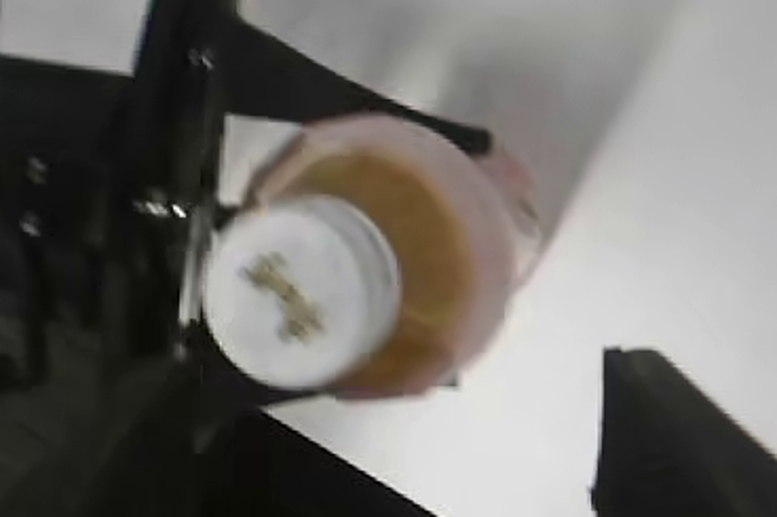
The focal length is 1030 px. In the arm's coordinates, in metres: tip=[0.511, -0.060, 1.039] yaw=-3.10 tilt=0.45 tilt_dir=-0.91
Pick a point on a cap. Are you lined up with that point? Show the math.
Cap: pixel (300, 285)
Spot straight below the gripper: (522, 299)
Error right in the picture ≈ -0.026 m
Error up in the picture ≈ 0.011 m
Picture right, in the arm's axes = (cos(yaw), sin(yaw)) = (cos(-3.10), sin(-3.10)) = (-0.999, -0.042)
Picture up, in the arm's axes = (-sin(yaw), cos(yaw)) = (0.042, -0.999)
Move = error right × picture right + error up × picture up = -0.026 × (-0.999, -0.042) + 0.011 × (0.042, -0.999) = (0.026, -0.010) m
Target = tip + move = (0.511, -0.060) + (0.026, -0.010) = (0.537, -0.070) m
Length of the move = √(0.026² + (-0.010)²) = 0.028 m
Lined up (within 0.02 m)? 0.028 ≥ 0.02, so no
